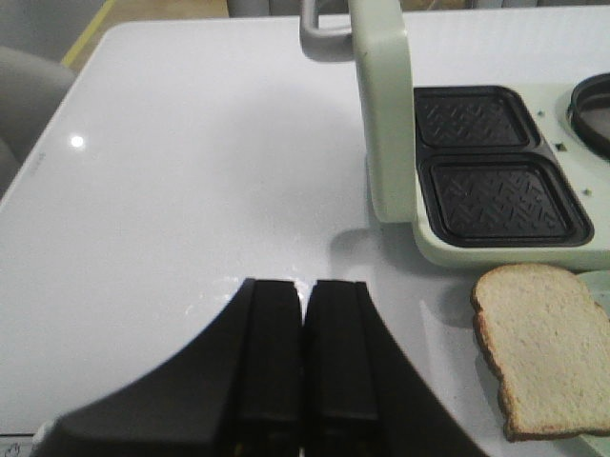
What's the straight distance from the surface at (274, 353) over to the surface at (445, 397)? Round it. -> 33 cm.
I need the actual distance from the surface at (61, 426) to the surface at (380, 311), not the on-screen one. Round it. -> 38 cm.
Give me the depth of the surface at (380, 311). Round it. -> 42 cm.
